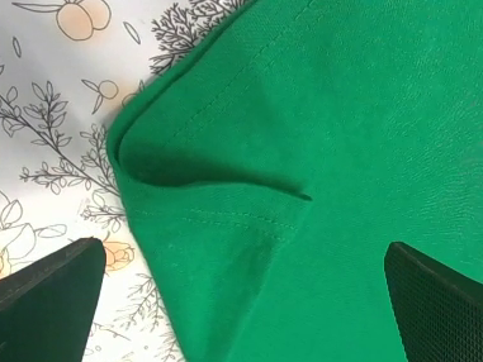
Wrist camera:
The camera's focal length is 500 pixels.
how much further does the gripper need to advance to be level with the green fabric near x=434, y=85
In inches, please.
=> approximately 2.8 inches
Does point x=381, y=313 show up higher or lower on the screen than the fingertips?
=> lower
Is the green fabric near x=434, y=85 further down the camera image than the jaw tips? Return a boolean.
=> false
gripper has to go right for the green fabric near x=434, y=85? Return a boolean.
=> true
